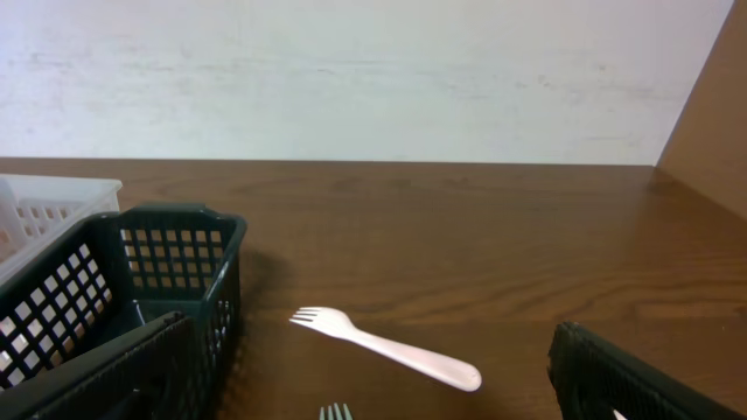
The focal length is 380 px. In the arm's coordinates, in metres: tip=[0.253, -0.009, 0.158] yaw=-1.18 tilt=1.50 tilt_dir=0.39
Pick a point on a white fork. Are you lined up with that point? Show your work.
White fork: pixel (325, 320)
Going straight down, the gripper lands: below the picture
Gap right in the picture ≈ -0.041 m
Gap up in the picture ≈ 0.171 m
Picture right, in the arm's axes = (cos(yaw), sin(yaw)) = (cos(-1.18), sin(-1.18)) = (0.381, -0.925)
Picture up, in the arm's axes = (-sin(yaw), cos(yaw)) = (0.925, 0.381)
Move = gap right × picture right + gap up × picture up = -0.041 × (0.381, -0.925) + 0.171 × (0.925, 0.381) = (0.143, 0.103) m
Target = tip + move = (0.253, -0.009) + (0.143, 0.103) = (0.396, 0.094) m
Length of the move = √(0.143² + 0.103²) = 0.176 m
Lined up (within 0.02 m)? 0.176 ≥ 0.02, so no
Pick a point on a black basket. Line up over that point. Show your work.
Black basket: pixel (141, 263)
Going straight down, the gripper lands: below the picture
Gap right in the picture ≈ -0.194 m
Gap up in the picture ≈ 0.187 m
Picture right, in the arm's axes = (cos(yaw), sin(yaw)) = (cos(-1.18), sin(-1.18)) = (0.381, -0.925)
Picture up, in the arm's axes = (-sin(yaw), cos(yaw)) = (0.925, 0.381)
Move = gap right × picture right + gap up × picture up = -0.194 × (0.381, -0.925) + 0.187 × (0.925, 0.381) = (0.099, 0.251) m
Target = tip + move = (0.253, -0.009) + (0.099, 0.251) = (0.352, 0.242) m
Length of the move = √(0.099² + 0.251²) = 0.270 m
Lined up to begin with (within 0.02 m)? 0.270 ≥ 0.02, so no
